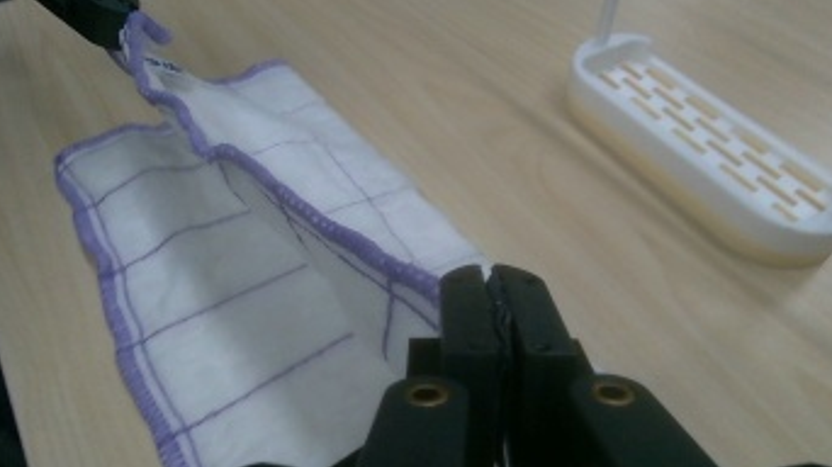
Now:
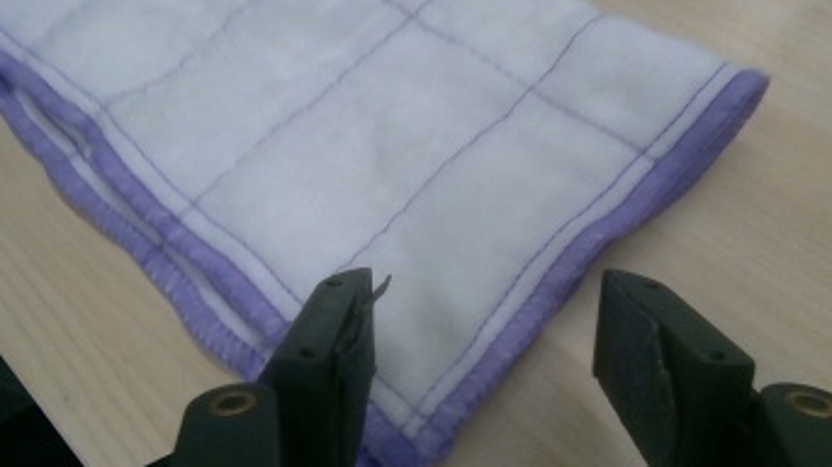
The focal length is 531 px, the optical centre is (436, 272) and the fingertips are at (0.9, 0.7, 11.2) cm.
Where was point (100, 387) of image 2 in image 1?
out of view
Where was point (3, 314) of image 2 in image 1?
[46, 459]
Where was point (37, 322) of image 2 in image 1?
out of view
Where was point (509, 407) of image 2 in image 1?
out of view
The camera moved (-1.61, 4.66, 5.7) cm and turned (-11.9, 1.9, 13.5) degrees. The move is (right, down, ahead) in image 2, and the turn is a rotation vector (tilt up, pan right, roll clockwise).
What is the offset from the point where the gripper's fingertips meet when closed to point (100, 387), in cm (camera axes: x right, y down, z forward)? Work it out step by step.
In image 1: out of view, so can't triangulate
Depth by eye ≈ 12.6 cm
Right of the camera = (x − centre x) × depth ÷ focal length = (100 − 436) × 12.6 ÷ 531 = -8.0 cm
Down from the camera = (y − centre y) × depth ÷ focal length = (387 − 272) × 12.6 ÷ 531 = 2.7 cm
From the fingertips = (right, down, depth) − fingertips = (-8.0, 2.7, 12.6) − (0.9, 0.7, 11.2) = (-8.9, 2.0, 1.4) cm
Is that point where the fingertips would close? no
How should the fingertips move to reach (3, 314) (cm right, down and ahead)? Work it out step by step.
In image 1: (46, 459)
Lens distortion: small
With the camera's turn undone = (46, 459) rotated by (11.9, -1.9, -13.5) degrees = (85, 428)
Disparity in y = 428 − 314 = 114 px
Pixels from centre = 428 − 272 = 156 px
Depth = (focal length × move down − pixels from centre × move ahead) ÷ disparity = (531 × 4.66 − 156 × 5.7) ÷ 114 = (2474.46 − 889.2) ÷ 114 = 1585.26 ÷ 114 = 13.9 cm
Right of the camera ≈ -11.5 cm
Down from the camera ≈ 1.1 cm
From the fingertips = (right, down, depth) − fingertips = (-11.5, 1.1, 13.9) − (0.9, 0.7, 11.2) = (-12.4, 0.4, 2.7) cm
Is that point where the fingertips would close? no
